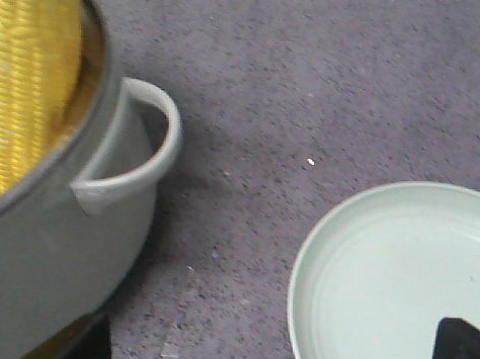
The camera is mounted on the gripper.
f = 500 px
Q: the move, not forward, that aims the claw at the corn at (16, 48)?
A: left 11.3 centimetres, then up 6.7 centimetres
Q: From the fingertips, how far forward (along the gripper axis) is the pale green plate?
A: roughly 20.8 centimetres
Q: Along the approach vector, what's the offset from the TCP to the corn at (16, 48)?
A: roughly 13.0 centimetres
